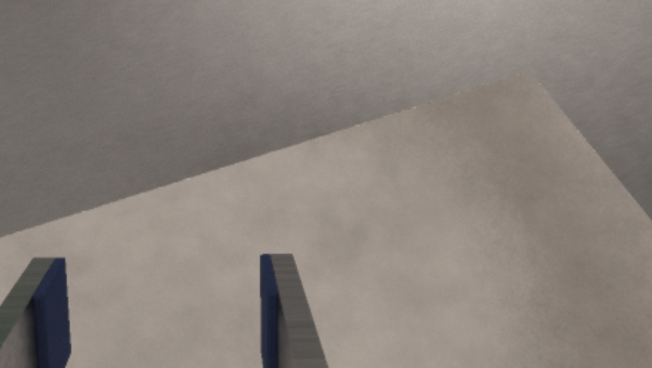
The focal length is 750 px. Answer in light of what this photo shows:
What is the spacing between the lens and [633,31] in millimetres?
1894

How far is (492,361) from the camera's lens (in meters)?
0.503

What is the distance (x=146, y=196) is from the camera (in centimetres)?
53.6

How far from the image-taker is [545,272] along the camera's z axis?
21.41 inches

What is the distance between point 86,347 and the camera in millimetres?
470

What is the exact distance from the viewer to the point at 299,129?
1.622 meters

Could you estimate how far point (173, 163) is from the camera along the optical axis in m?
1.535

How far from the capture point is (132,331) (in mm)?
480
